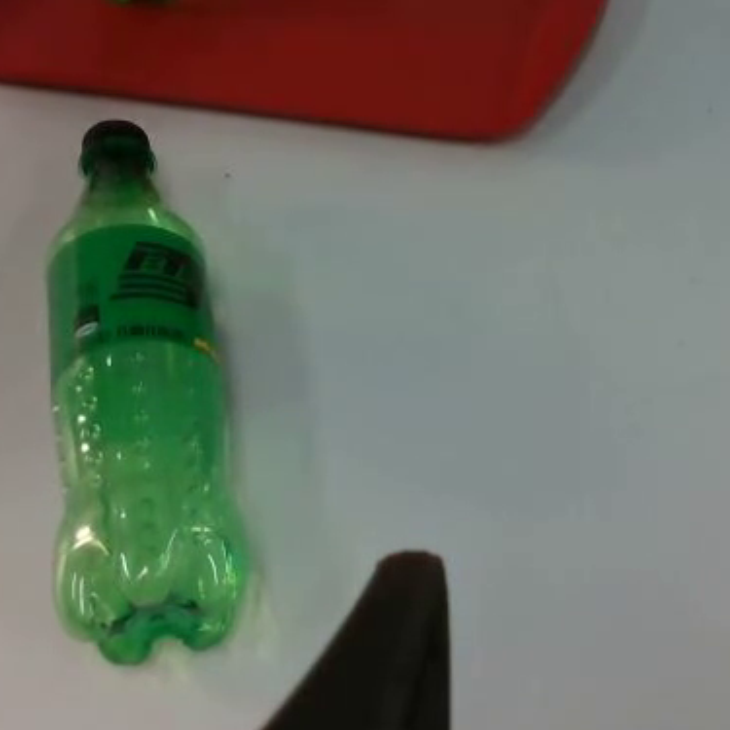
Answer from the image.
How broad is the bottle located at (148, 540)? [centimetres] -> 5.9
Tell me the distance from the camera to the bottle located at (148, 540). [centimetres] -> 38.9
